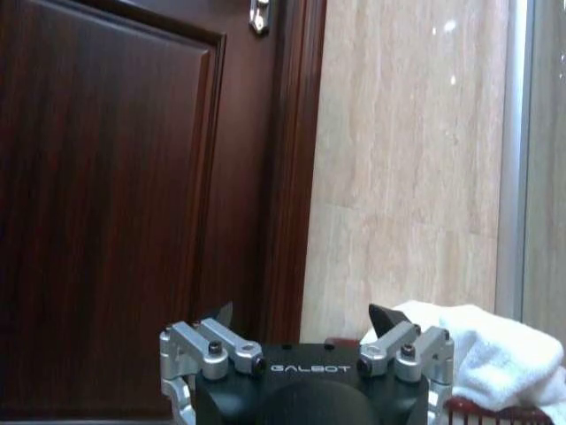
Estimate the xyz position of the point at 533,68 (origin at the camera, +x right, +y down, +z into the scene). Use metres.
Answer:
(0.589, -0.257, 0.695)

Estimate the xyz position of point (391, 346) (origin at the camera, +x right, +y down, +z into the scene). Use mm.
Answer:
(47, 46, 131)

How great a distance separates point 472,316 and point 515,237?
1.238ft

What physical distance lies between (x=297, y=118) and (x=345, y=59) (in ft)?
0.508

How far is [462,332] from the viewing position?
1.258 feet

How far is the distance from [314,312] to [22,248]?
1.791 ft

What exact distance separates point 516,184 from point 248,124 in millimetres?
629

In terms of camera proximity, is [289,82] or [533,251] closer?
[289,82]

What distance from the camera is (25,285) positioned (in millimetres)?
520

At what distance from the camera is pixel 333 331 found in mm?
561

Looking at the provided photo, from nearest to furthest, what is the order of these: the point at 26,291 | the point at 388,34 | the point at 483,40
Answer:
the point at 26,291 < the point at 388,34 < the point at 483,40

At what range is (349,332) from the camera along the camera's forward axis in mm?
570

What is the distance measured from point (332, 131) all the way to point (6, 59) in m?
0.613

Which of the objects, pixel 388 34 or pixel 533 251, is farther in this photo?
pixel 533 251

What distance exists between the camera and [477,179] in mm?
679

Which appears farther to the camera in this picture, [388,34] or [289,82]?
[388,34]

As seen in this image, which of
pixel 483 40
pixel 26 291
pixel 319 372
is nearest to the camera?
pixel 319 372

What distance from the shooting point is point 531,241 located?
2.348ft

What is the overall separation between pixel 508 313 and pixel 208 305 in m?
0.667

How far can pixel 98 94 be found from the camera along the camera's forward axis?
22.10 inches

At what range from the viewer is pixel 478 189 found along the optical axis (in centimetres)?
67.9

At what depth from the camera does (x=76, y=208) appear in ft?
1.789

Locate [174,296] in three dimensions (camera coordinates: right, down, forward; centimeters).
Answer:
(-23.3, 12.9, 58.4)
